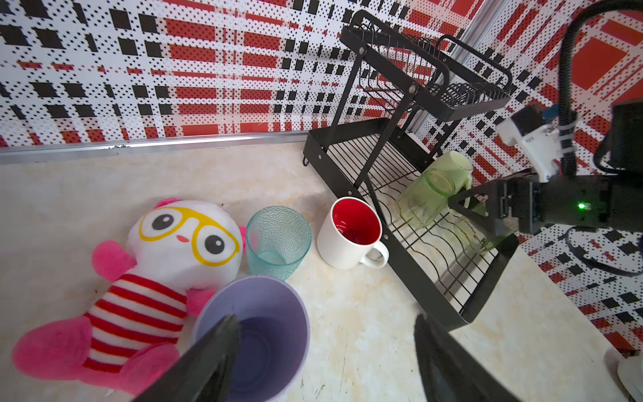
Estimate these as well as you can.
If the dish rack @ (x=447, y=264) were pushed directly toward the centre of the photo, which way would it move in the image, right or left?
Left
If I push the dish rack @ (x=447, y=264) from its right side, will it move toward the centre or away from the centre of the photo?
Toward the centre
